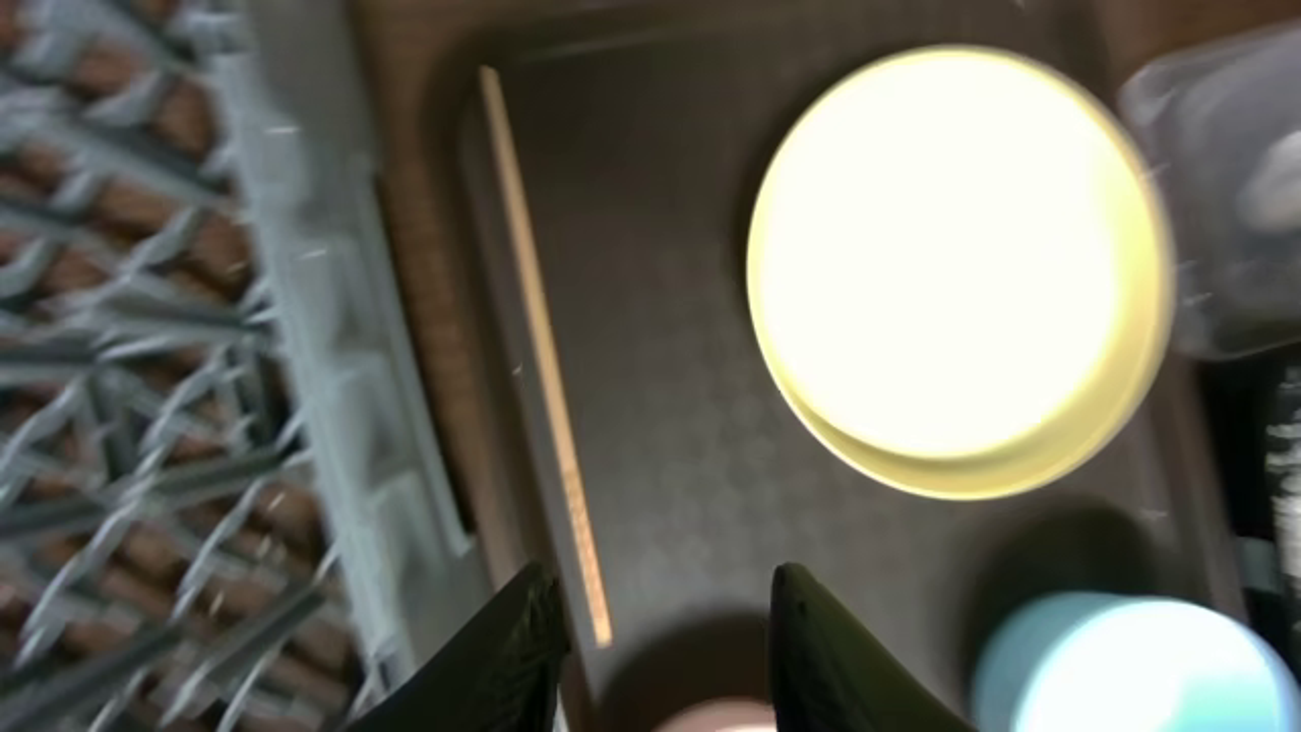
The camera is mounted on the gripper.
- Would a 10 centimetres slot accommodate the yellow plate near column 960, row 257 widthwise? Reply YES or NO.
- NO.
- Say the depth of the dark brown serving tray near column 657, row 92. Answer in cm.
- About 27.6 centimetres.
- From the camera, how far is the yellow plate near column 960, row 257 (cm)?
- About 28.9 centimetres.
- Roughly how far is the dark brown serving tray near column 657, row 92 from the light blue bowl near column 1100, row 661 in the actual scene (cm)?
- About 31.6 centimetres.
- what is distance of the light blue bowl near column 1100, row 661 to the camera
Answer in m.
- About 0.291 metres.
